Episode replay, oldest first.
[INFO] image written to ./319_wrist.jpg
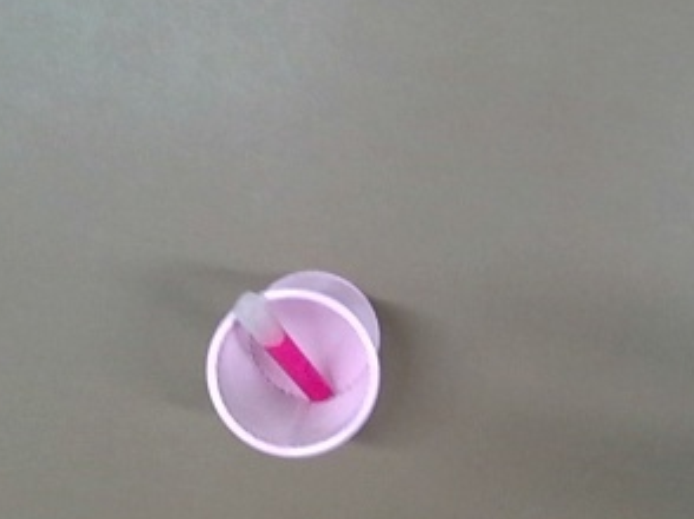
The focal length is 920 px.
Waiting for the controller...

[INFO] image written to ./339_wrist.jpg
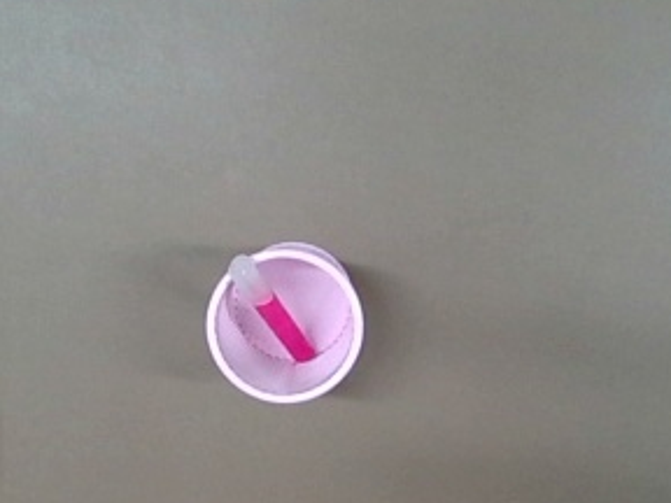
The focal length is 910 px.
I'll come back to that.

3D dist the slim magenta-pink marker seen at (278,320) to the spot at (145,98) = 18 cm
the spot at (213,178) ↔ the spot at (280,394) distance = 16 cm
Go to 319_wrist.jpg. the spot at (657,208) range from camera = 55 cm
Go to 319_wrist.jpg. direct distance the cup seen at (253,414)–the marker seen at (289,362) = 4 cm
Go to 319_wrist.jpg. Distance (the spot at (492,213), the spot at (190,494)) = 26 cm
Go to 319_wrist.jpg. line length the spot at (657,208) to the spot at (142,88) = 32 cm
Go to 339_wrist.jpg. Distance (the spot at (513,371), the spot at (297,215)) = 18 cm
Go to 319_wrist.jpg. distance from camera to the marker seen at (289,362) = 51 cm
